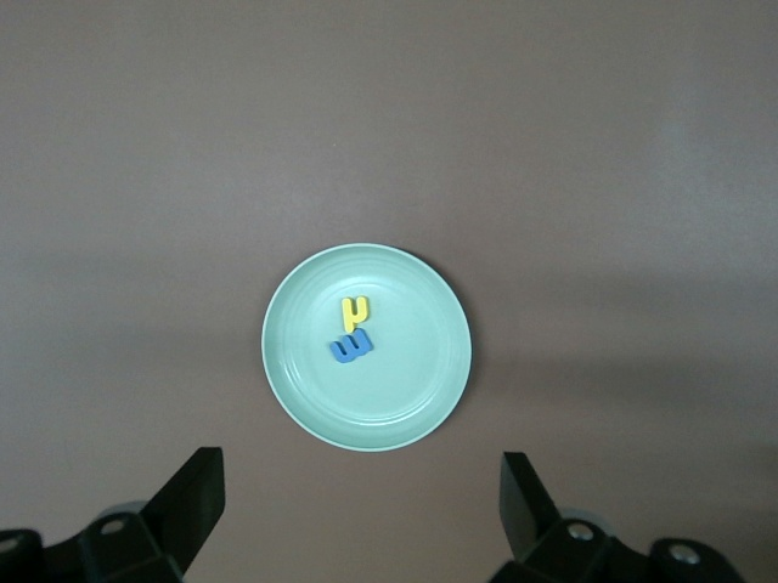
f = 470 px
<question>How far do I shift left or right to line up with the green plate located at (419, 408)? Use a full sentence.</question>
<answer>Centering the tool tip on the green plate located at (419, 408) calls for a sideways translation of 36 mm right.</answer>
<question>From the fingertips, how far forward (along the gripper axis) is the green plate located at (419, 408)? Use a full sentence.</question>
<answer>The approach depth from the fingertips to the green plate located at (419, 408) is about 286 mm.</answer>
